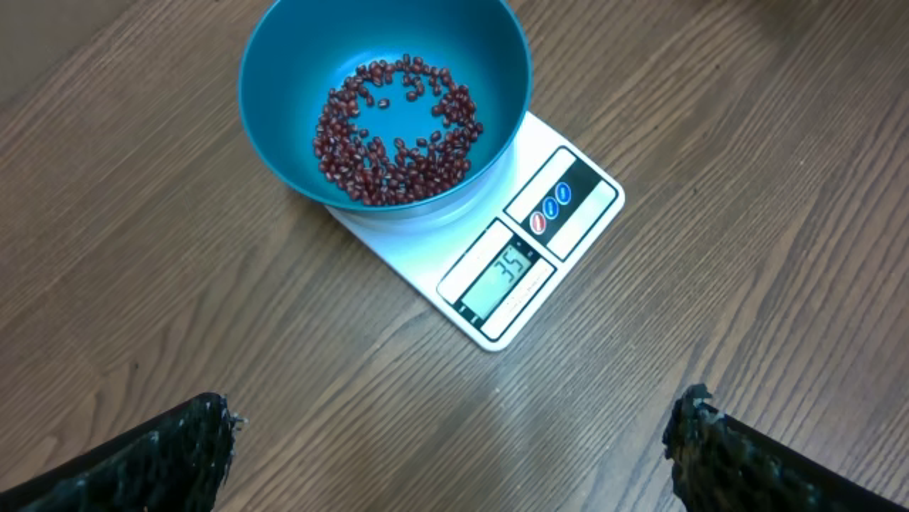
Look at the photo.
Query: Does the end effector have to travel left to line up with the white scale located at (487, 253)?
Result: Nope.
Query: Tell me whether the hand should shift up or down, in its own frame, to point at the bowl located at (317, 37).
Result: Up.
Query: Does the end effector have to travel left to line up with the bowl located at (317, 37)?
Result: Yep.
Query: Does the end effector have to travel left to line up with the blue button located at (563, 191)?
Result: Nope.
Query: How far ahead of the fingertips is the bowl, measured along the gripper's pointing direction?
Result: Approx. 26.4 centimetres.
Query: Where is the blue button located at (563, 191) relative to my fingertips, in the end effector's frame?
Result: Right by 7.5 centimetres, down by 3.0 centimetres, forward by 24.3 centimetres.
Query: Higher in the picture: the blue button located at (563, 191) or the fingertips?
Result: The blue button located at (563, 191).
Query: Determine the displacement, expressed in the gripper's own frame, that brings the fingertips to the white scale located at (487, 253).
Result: Right by 2.1 centimetres, down by 6.5 centimetres, forward by 21.4 centimetres.
